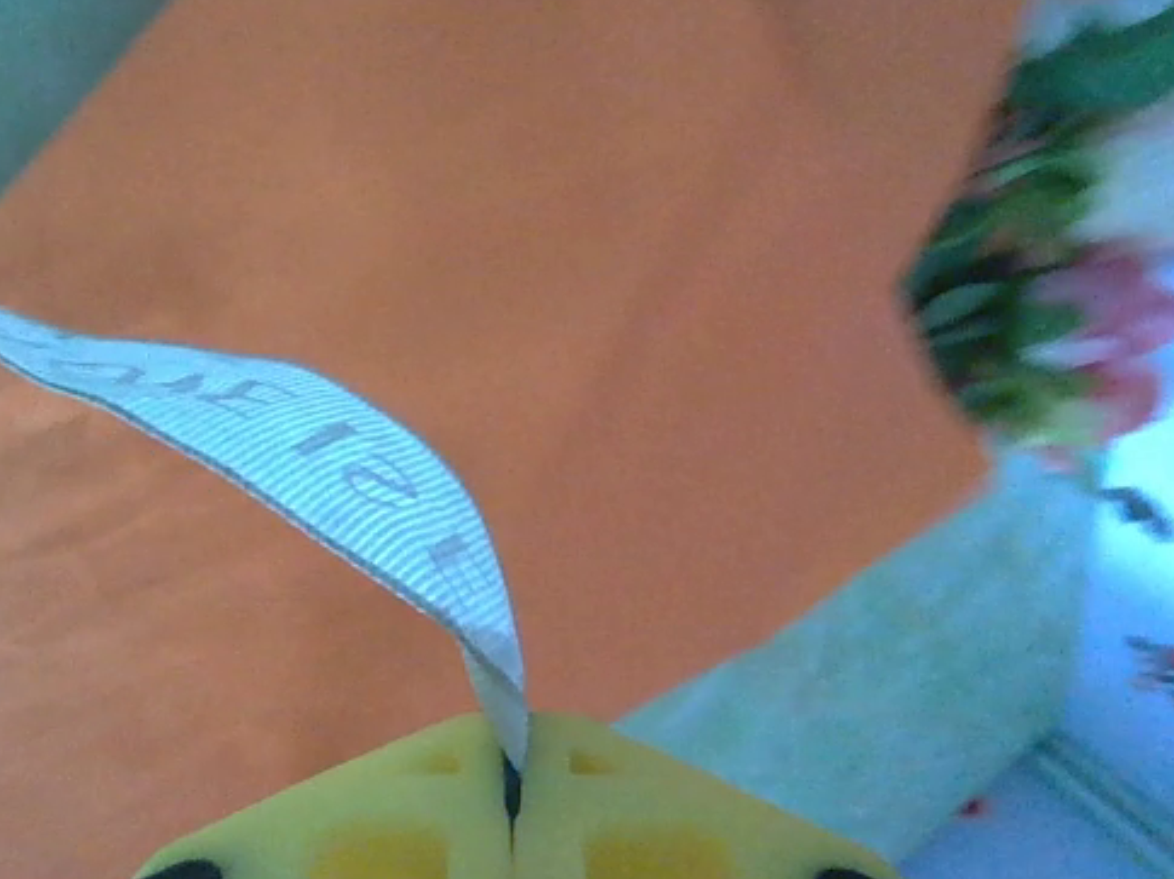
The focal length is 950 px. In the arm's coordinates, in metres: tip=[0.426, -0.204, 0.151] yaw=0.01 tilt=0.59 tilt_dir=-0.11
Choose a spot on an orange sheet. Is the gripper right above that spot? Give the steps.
Orange sheet: at (473, 144)
Where the gripper would land: (175, 284)
Error right in the image ≈ 0.059 m
Error up in the image ≈ 0.018 m
Image right, in the arm's axes = (cos(yaw), sin(yaw)) = (cos(0.01), sin(0.01)) = (1.000, 0.010)
Image up, in the arm's axes = (-sin(yaw), cos(yaw)) = (-0.010, 1.000)
Move = error right * image right + error up * image up = 0.059 * (1.000, 0.010) + 0.018 * (-0.010, 1.000) = (0.059, 0.019) m
Goal = tip + move = (0.426, -0.204) + (0.059, 0.019) = (0.485, -0.185) m
Distance to move = sqrt(0.059^2 + 0.019^2) = 0.062 m
Lined up (within 0.02 m)? 0.062 >= 0.02, so no
